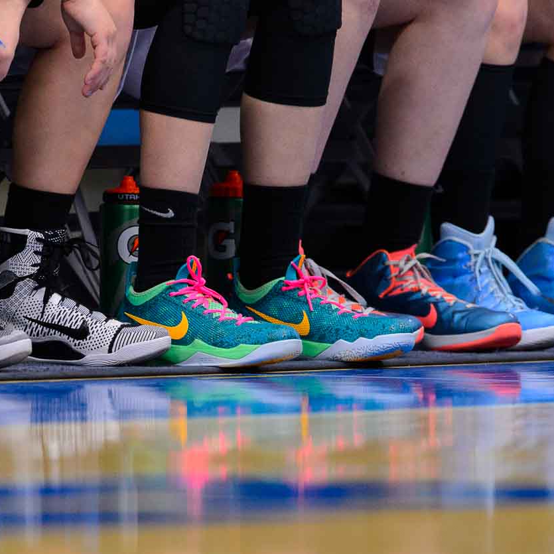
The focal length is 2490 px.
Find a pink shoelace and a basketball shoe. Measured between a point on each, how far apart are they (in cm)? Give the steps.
Pink shoelace: at (318, 290), depth ~ 374.6 cm
Basketball shoe: at (54, 311), depth ~ 358.2 cm
Gap in the image plane ~ 38.0 cm
Depth gap = 374.6 - 358.2 = 16.4 cm
Total distance = sqrt(gap in the image plane**2 + depth gap**2) = sqrt(38.0**2 + 16.4**2) = 41.4 cm
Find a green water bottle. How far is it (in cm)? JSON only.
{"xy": [118, 241], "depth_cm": 387.5}
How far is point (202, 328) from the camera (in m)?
3.580
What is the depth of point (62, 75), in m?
3.593
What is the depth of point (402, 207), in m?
3.969
